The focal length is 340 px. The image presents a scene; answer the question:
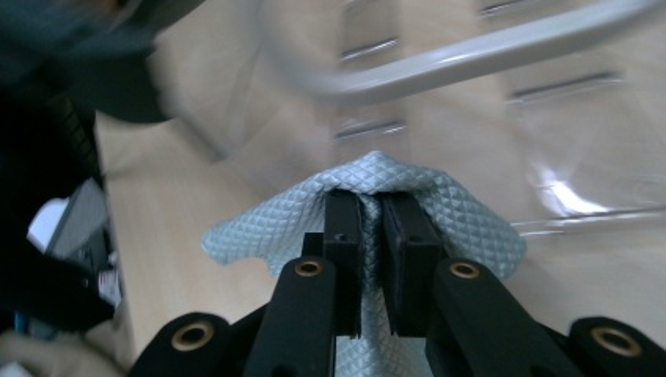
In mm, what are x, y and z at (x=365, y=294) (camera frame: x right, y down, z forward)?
(8, 27, 86)

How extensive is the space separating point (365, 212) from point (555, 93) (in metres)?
0.144

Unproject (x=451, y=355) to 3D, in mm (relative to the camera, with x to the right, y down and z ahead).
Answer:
(21, 30, 61)

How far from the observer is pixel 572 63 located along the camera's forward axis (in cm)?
18.0

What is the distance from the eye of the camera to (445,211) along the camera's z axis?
9.0 cm

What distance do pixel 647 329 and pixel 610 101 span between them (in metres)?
0.104

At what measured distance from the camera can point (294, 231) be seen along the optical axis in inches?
3.73

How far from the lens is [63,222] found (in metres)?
1.469

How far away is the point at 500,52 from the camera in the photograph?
2.67 inches

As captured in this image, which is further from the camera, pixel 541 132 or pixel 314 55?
pixel 314 55

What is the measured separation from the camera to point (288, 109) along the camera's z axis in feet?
0.806

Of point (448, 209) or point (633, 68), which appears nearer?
point (448, 209)

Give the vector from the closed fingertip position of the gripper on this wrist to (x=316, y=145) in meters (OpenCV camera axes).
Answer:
(-0.019, -0.033, 0.102)

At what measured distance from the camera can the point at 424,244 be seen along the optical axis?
0.227 ft

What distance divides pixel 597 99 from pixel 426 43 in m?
0.109

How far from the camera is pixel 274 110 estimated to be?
25.0cm

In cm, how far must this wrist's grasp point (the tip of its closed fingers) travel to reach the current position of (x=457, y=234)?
3.4

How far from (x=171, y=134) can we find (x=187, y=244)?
11.7 centimetres

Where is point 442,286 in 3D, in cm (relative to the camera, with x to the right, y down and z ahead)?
(2.0, 1.8, 6.3)

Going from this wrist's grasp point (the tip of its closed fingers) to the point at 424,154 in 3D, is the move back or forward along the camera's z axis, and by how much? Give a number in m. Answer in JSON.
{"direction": "forward", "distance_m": 0.069}

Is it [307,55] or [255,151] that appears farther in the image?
[307,55]

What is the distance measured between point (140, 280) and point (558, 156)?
234 mm

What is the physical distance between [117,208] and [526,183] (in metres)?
0.268

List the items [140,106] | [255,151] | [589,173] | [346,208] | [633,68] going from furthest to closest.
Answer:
[255,151], [633,68], [589,173], [346,208], [140,106]

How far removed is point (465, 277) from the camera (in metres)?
0.064

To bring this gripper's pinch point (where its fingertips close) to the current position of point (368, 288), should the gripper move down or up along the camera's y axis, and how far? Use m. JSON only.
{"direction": "down", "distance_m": 0.019}

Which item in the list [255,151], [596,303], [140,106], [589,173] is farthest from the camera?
[255,151]
